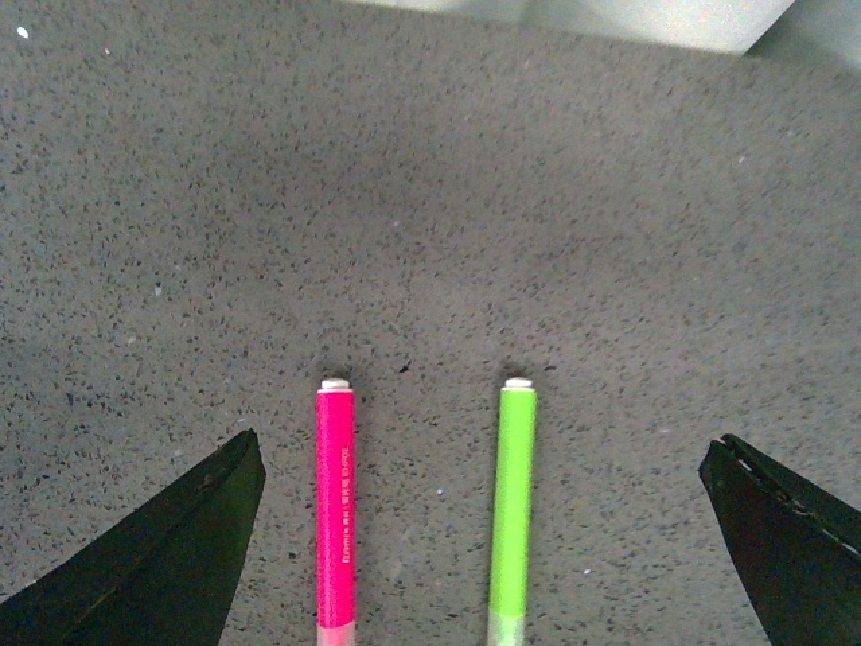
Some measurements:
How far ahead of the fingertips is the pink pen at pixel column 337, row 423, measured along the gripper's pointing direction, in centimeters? 9.8
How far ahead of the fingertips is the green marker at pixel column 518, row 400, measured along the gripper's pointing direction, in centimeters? 11.0
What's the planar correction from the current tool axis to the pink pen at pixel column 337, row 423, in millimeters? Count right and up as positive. -47, -76
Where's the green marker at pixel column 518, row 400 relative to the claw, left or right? right
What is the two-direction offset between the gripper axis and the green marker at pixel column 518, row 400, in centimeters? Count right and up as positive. 3.0, -7.3
